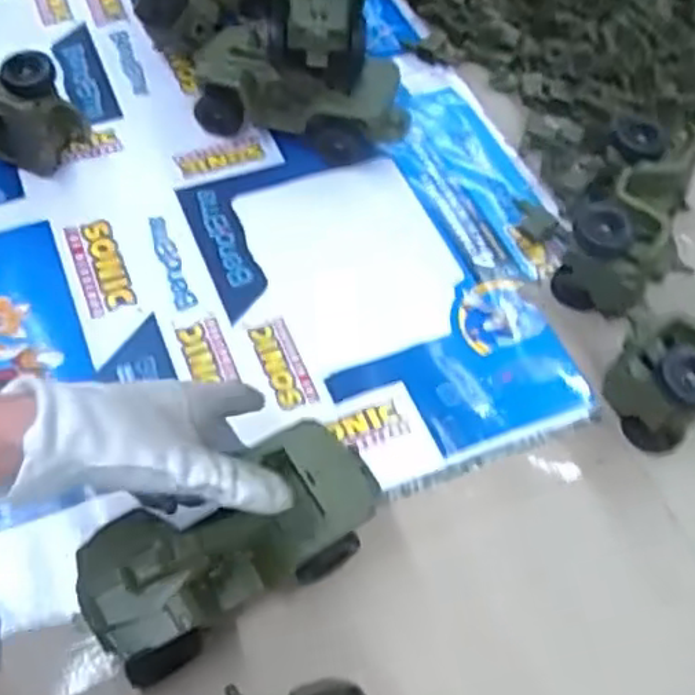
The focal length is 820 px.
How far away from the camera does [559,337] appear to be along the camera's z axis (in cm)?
65.2

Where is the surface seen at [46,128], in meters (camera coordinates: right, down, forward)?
(-0.247, -0.179, 0.672)

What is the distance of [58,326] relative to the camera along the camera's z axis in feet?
2.076

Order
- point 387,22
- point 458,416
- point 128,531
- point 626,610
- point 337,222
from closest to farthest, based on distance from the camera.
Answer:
point 128,531 < point 626,610 < point 458,416 < point 337,222 < point 387,22

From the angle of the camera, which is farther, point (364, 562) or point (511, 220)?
point (511, 220)

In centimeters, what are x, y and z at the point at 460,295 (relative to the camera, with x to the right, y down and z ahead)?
(9.1, -4.2, 66.5)

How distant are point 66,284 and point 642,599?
482 mm

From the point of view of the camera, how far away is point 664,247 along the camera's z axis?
0.609 metres

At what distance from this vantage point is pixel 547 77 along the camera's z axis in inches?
30.62

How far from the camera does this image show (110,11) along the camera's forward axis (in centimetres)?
86.0

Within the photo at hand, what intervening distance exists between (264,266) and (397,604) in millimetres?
286

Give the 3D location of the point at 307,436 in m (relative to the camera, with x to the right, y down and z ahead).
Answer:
(-0.025, 0.056, 0.520)

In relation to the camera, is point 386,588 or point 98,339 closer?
point 386,588

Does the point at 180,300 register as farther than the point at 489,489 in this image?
Yes

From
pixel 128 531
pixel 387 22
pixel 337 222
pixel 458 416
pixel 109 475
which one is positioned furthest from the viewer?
pixel 387 22

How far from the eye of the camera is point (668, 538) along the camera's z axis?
56.2 centimetres

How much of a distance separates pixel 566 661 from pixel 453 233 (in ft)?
1.126

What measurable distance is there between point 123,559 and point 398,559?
0.609 ft

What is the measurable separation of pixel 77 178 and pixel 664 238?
485 mm

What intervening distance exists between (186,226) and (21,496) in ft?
1.146

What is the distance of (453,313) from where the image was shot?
2.154 ft

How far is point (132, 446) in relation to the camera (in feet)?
1.352

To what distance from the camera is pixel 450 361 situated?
2.082ft
